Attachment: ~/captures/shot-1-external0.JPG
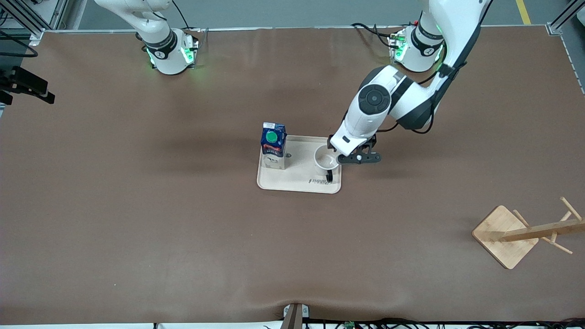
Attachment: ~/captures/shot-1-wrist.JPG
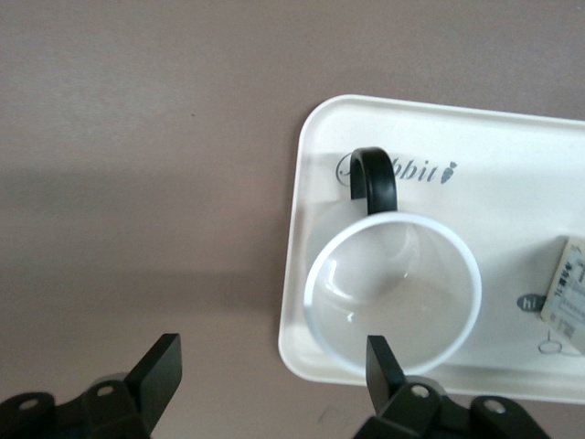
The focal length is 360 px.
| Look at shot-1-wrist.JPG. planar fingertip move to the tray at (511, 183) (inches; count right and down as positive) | (6.7, -3.3) |
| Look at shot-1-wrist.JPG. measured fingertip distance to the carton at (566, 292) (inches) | 9.2 |
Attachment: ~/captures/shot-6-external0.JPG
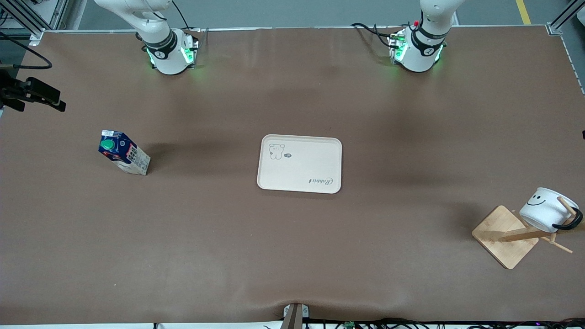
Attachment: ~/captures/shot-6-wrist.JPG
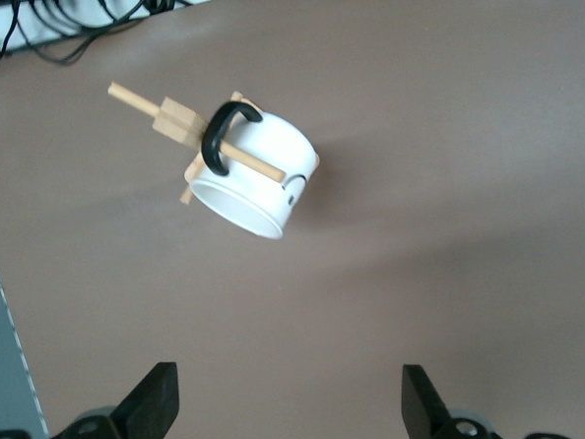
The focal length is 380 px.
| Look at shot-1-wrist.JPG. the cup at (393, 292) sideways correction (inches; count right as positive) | 3.4 |
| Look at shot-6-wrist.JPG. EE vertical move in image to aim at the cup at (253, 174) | up |
